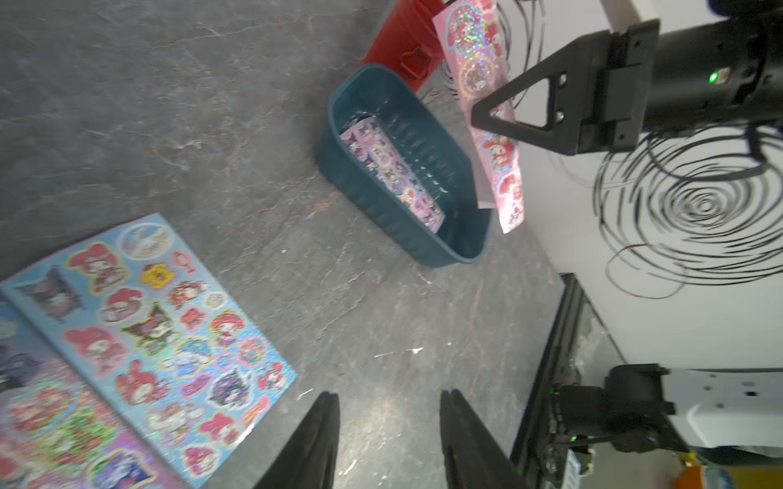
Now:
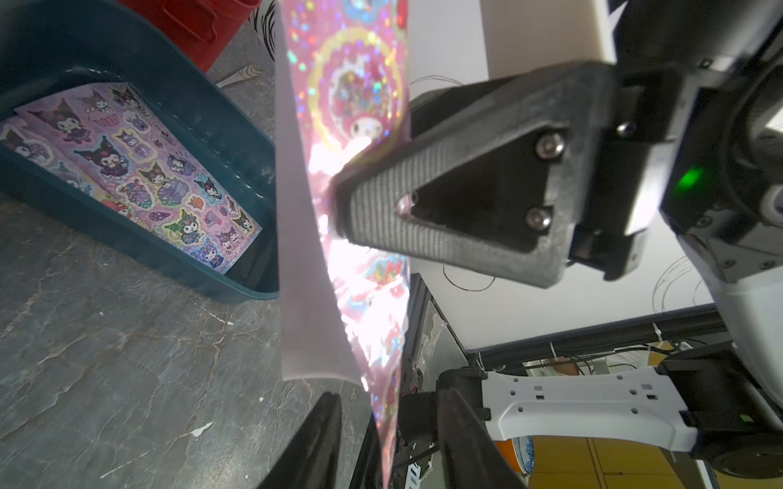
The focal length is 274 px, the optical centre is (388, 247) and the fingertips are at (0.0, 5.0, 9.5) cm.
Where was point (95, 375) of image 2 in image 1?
[369, 295]
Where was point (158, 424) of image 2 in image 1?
[396, 337]
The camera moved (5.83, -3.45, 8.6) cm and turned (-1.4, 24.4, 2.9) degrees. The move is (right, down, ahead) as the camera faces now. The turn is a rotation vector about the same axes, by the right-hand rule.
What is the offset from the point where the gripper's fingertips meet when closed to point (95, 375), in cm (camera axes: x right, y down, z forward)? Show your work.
In image 1: (369, 295)
Lens distortion: small
Without the rotation = (369, 295) rotated by (1.4, -24.4, -2.9) degrees = (243, 298)
Parallax in x = 243 - 95 = 148 px
Pixels from centre = 243 - 388 = -145 px
Depth = (focal length · move right - pixels from centre · move ahead) / parallax = (274 · 5.83 - (-145) · 8.6) / 148 = (1597.42 - (-1247)) / 148 = 2844.42 / 148 = 19.2 cm
Right of the camera ≈ -20.7 cm
Down from the camera ≈ 8.5 cm
From the fingertips = (right, down, depth) - fingertips = (-20.7, 8.5, 19.2) - (0.0, 5.0, 9.5) = (-20.7, 3.5, 9.7) cm
Would closing now pinch that exact spot? no
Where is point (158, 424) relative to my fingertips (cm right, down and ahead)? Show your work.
In image 1: (396, 337)
Lens distortion: small
Without the rotation = (396, 337) rotated by (1.4, -24.4, -2.9) degrees = (279, 339)
Parallax in x = 279 - 158 = 121 px
Pixels from centre = 279 - 388 = -109 px
Depth = (focal length · move right - pixels from centre · move ahead) / parallax = (274 · 5.83 - (-109) · 8.6) / 121 = (1597.42 - (-937.4)) / 121 = 2534.82 / 121 = 20.9 cm
Right of the camera ≈ -17.7 cm
Down from the camera ≈ 12.7 cm
From the fingertips = (right, down, depth) - fingertips = (-17.7, 12.7, 20.9) - (0.0, 5.0, 9.5) = (-17.7, 7.7, 11.4) cm
Would closing now pinch that exact spot? no
